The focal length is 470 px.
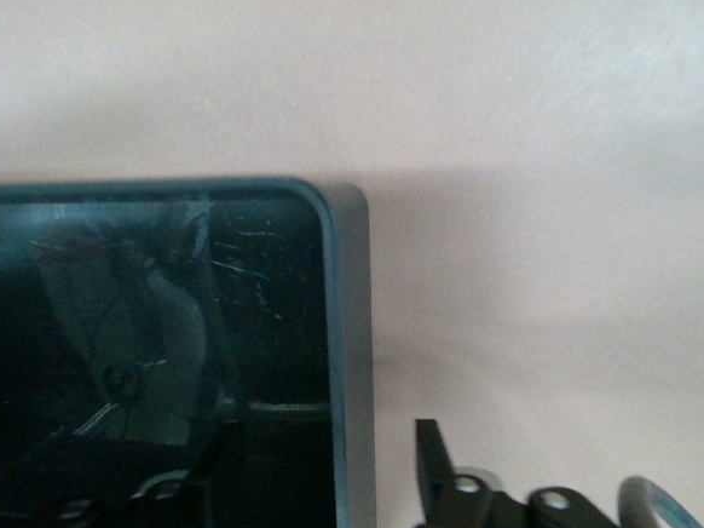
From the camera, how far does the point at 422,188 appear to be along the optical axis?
20.6 centimetres

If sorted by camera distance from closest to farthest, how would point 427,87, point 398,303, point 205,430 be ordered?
point 427,87, point 398,303, point 205,430

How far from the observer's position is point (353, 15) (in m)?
0.195

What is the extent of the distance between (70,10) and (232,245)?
13.3 cm

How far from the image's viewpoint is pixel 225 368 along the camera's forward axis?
0.768 feet

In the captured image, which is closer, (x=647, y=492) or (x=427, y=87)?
(x=647, y=492)

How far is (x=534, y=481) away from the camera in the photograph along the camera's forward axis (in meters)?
0.228

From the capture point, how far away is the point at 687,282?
0.631 feet

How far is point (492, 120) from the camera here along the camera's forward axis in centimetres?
19.4

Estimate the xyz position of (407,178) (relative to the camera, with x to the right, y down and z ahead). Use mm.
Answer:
(24, -38, 206)

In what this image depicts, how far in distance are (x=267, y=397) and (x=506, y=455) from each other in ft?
0.399

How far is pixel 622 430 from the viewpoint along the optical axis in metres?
0.213

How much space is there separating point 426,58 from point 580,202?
8.8 centimetres

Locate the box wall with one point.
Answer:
(351, 342)

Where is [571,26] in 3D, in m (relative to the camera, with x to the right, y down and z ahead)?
(0.085, -0.092, 0.180)

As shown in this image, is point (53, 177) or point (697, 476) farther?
point (53, 177)

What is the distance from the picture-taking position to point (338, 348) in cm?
12.2

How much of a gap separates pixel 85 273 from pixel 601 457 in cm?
26.5
